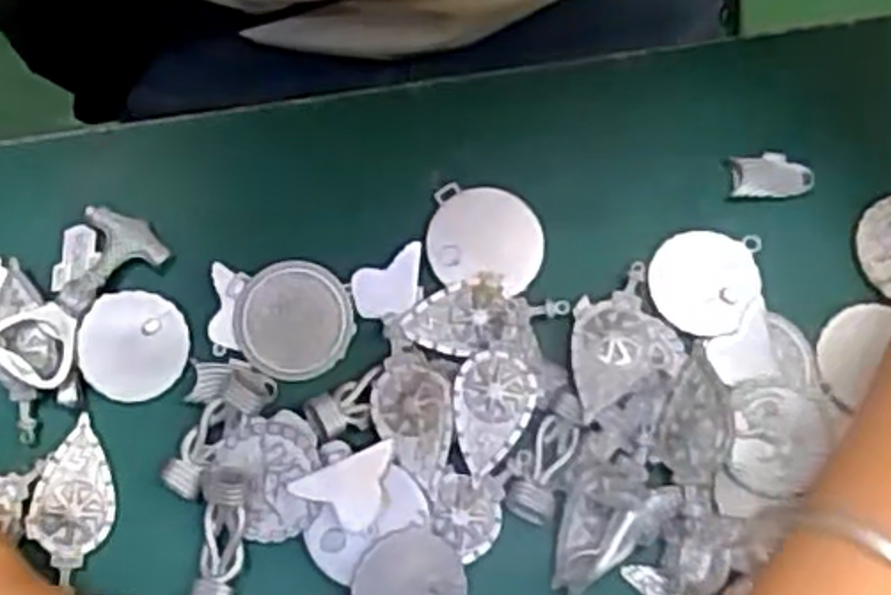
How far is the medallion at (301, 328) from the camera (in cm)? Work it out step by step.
Opposite edges: (232, 321), (355, 321)
Real size ≈ 4.2 cm
Size in the image = 355 − 232 = 123 px
Focal length ≈ 1020 px
Depth = focal length × real size / size in the image = 1020 × 4.2 / 123 = 34.8 cm
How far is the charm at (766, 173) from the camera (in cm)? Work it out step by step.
Opposite edges: (729, 176), (815, 176)
Real size ≈ 3.1 cm
Size in the image = 815 − 729 = 86 px
Depth = focal length × real size / size in the image = 1020 × 3.1 / 86 = 36.8 cm
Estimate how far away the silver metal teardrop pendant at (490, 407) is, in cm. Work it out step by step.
Opposite edges: (486, 350), (486, 476)
Real size ≈ 4.2 cm
Size in the image = 476 − 350 = 126 px
Depth = focal length × real size / size in the image = 1020 × 4.2 / 126 = 34.0 cm
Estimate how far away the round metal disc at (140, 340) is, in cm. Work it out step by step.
Opposite edges: (76, 347), (190, 347)
Real size ≈ 3.9 cm
Size in the image = 190 − 76 = 114 px
Depth = focal length × real size / size in the image = 1020 × 3.9 / 114 = 34.9 cm
